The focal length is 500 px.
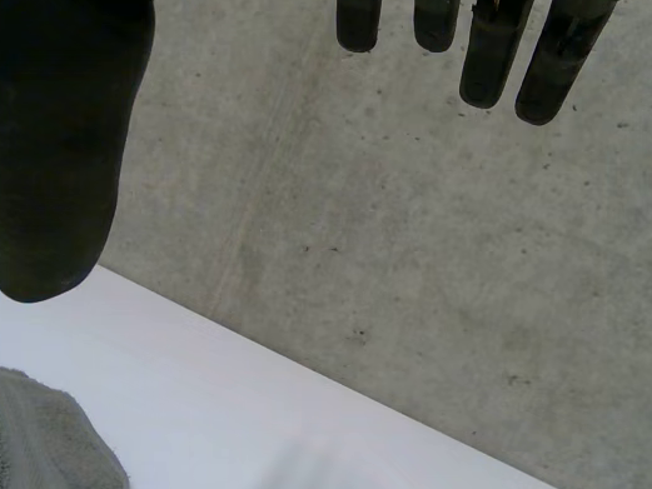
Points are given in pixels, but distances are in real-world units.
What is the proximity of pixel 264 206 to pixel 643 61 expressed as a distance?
1.638ft

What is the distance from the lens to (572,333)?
606mm

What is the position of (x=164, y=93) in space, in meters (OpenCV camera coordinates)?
(-0.230, -0.217, 0.700)

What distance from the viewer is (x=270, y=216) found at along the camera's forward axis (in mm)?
684

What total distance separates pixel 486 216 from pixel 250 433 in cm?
37.4

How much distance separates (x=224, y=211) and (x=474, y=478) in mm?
465

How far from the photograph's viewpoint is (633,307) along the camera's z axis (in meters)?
0.586

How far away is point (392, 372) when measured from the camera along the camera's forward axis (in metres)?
0.667

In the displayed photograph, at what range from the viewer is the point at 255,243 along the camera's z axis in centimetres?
69.3

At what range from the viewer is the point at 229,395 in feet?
1.812

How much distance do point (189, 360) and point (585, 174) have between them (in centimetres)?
52.3

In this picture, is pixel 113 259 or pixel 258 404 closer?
pixel 258 404

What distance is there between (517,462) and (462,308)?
0.699 feet

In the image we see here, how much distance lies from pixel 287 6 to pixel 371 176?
0.254 metres

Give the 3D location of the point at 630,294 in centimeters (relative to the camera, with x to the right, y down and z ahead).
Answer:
(36.8, 6.0, 58.5)

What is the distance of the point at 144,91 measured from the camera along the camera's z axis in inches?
27.94

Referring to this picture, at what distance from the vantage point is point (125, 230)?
2.425 ft

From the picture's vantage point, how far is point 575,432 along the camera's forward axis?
0.619 m

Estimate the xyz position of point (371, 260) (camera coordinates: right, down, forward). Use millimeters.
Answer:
(60, 21, 657)

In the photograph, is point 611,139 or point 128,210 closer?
point 611,139
